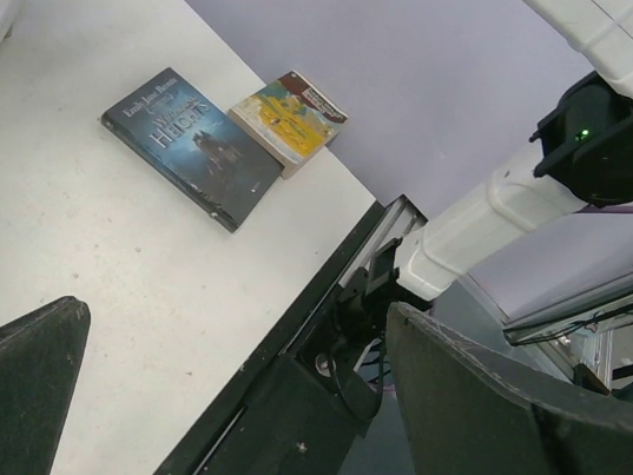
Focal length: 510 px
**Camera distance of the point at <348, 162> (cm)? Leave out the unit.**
92.8

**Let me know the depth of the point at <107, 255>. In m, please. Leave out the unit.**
0.533

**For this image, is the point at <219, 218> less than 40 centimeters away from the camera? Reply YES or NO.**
NO

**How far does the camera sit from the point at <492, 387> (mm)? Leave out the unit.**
88

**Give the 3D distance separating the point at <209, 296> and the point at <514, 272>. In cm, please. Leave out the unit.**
56.7

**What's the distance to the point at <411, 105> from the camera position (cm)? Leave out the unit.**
82.7

